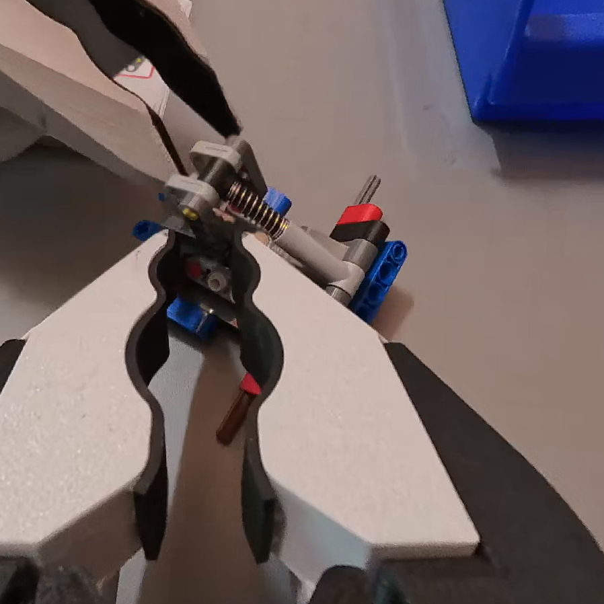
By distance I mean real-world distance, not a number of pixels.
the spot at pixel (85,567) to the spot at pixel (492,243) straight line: 0.178 m
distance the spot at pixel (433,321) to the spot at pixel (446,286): 0.015 m
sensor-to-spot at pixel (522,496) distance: 0.076 m
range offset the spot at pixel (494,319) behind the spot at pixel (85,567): 0.127 m
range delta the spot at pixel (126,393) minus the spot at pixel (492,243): -0.127 m
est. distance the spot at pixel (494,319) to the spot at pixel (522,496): 0.123 m
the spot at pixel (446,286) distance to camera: 0.197 m
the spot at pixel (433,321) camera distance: 0.190 m
